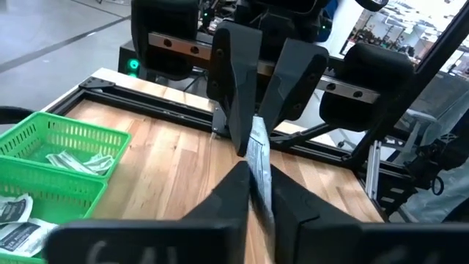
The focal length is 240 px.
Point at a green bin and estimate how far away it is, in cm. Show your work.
Position in the image: (66, 193)
Opposite edges: (42, 219), (54, 169)
Span in the image = √((54 − 42)² + (219 − 169)²) = 51 px
Physical span ≈ 6.8 cm
Distance = focal length × physical span / span in the image = 240 × 6.8 / 51 = 32.0 cm
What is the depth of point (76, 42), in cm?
297.2
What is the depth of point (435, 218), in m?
2.136
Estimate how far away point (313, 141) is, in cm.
75.3
